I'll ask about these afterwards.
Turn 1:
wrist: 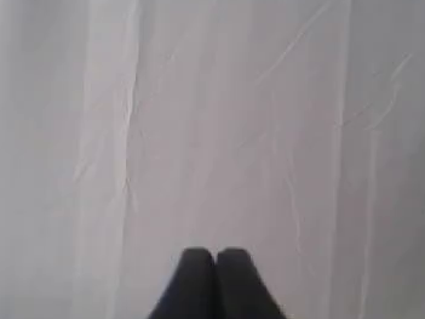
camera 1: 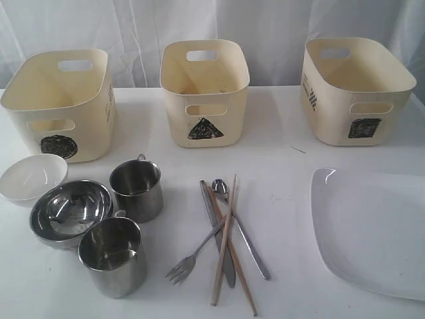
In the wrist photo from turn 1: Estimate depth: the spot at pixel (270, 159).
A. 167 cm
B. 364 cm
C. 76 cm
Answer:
C. 76 cm
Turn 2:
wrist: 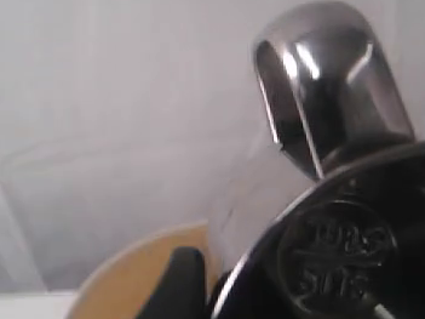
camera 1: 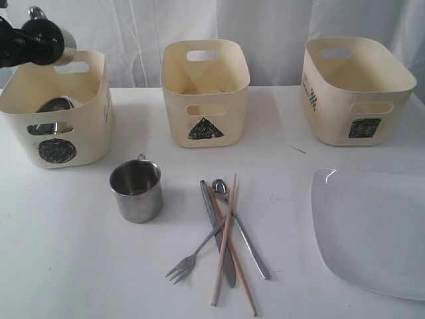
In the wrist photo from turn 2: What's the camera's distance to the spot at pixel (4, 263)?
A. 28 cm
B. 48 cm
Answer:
B. 48 cm
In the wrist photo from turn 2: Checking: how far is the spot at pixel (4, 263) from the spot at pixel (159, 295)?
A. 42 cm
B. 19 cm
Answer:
A. 42 cm
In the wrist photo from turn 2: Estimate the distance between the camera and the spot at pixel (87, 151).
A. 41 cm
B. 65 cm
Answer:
A. 41 cm
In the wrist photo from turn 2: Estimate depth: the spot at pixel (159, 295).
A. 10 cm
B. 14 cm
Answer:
A. 10 cm
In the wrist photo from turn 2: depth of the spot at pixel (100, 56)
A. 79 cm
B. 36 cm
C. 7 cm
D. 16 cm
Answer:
B. 36 cm
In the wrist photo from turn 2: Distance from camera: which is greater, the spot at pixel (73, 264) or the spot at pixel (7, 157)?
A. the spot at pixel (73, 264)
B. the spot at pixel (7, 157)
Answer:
A. the spot at pixel (73, 264)
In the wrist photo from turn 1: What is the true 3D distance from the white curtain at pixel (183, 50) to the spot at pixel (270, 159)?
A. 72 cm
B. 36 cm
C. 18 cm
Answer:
C. 18 cm
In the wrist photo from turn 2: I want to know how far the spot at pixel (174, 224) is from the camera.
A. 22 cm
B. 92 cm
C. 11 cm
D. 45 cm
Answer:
D. 45 cm
